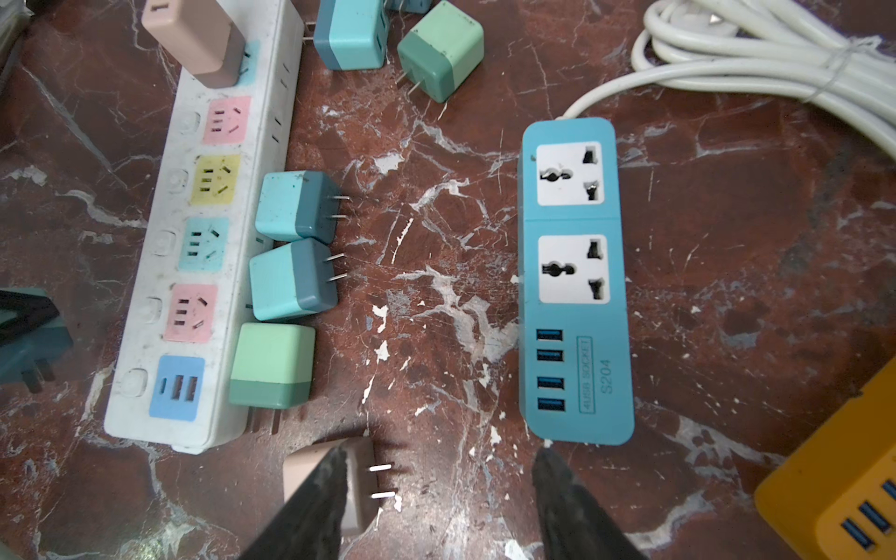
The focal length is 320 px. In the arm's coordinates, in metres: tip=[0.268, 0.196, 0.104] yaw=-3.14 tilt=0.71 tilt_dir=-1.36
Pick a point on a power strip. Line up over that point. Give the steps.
Power strip: pixel (577, 405)
Going straight down, the gripper lands at: (467, 412)
Offset right in the picture ≈ 0.055 m
Offset up in the picture ≈ 0.009 m
Picture right, in the arm's axes = (cos(yaw), sin(yaw)) = (cos(-3.14), sin(-3.14)) = (-1.000, -0.002)
Picture up, in the arm's axes = (-sin(yaw), cos(yaw)) = (0.002, -1.000)
Move = offset right * picture right + offset up * picture up = 0.055 * (-1.000, -0.002) + 0.009 * (0.002, -1.000) = (-0.055, -0.009) m
New position = tip + move = (0.268, 0.196) + (-0.055, -0.009) = (0.213, 0.187) m
Length of the move = sqrt((-0.055)^2 + (-0.009)^2) = 0.056 m
Lined up before the move (within 0.02 m)? 0.056 >= 0.02, so no
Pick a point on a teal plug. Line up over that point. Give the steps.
Teal plug: pixel (443, 49)
Going straight down, the gripper lands at: (467, 412)
Offset right in the picture ≈ -0.010 m
Offset up in the picture ≈ 0.212 m
Picture right, in the arm's axes = (cos(yaw), sin(yaw)) = (cos(-3.14), sin(-3.14)) = (-1.000, -0.002)
Picture up, in the arm's axes = (-sin(yaw), cos(yaw)) = (0.002, -1.000)
Move = offset right * picture right + offset up * picture up = -0.010 * (-1.000, -0.002) + 0.212 * (0.002, -1.000) = (0.010, -0.212) m
New position = tip + move = (0.268, 0.196) + (0.010, -0.212) = (0.278, -0.016) m
Length of the move = sqrt(0.010^2 + (-0.212)^2) = 0.212 m
Lined up before the move (within 0.02 m)? 0.212 >= 0.02, so no
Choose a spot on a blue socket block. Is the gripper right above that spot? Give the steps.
Blue socket block: pixel (297, 203)
Going straight down, the gripper lands at: (467, 412)
Offset right in the picture ≈ -0.106 m
Offset up in the picture ≈ 0.119 m
Picture right, in the arm's axes = (cos(yaw), sin(yaw)) = (cos(-3.14), sin(-3.14)) = (-1.000, -0.002)
Picture up, in the arm's axes = (-sin(yaw), cos(yaw)) = (0.002, -1.000)
Move = offset right * picture right + offset up * picture up = -0.106 * (-1.000, -0.002) + 0.119 * (0.002, -1.000) = (0.106, -0.119) m
New position = tip + move = (0.268, 0.196) + (0.106, -0.119) = (0.374, 0.077) m
Length of the move = sqrt(0.106^2 + (-0.119)^2) = 0.159 m
Lined up (within 0.02 m)? 0.159 >= 0.02, so no
